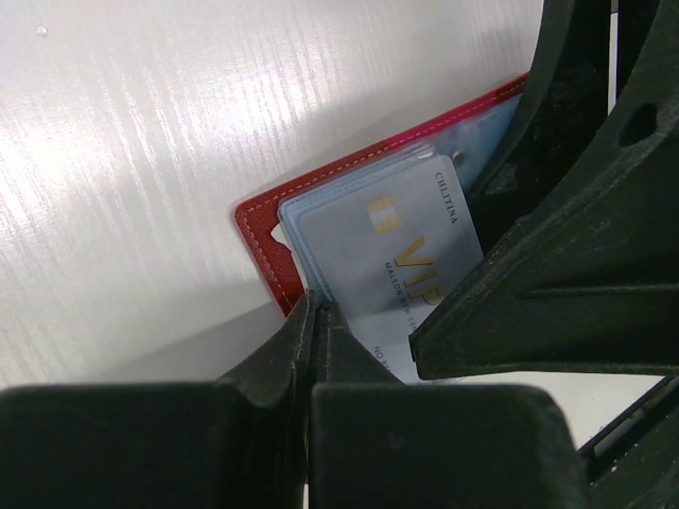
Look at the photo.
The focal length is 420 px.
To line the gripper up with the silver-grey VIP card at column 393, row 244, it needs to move 2.4 cm to the right.
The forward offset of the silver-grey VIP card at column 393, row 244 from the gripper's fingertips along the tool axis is 1.3 cm.
